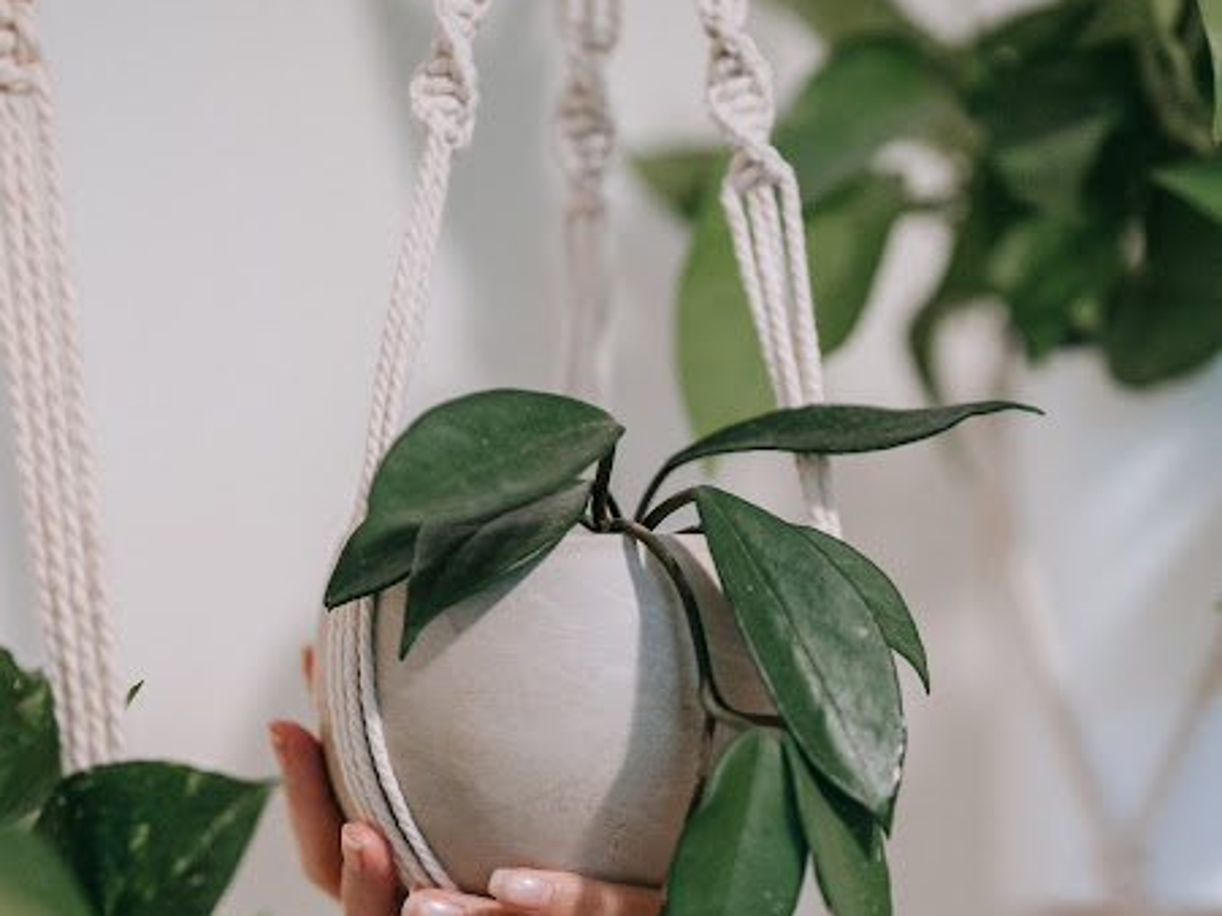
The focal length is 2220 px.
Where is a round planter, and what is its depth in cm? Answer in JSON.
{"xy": [556, 711], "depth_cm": 48.4}
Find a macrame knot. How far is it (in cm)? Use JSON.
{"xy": [453, 44], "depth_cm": 52.8}
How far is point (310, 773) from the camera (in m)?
0.57
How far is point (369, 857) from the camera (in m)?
0.52
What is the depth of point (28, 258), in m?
0.52
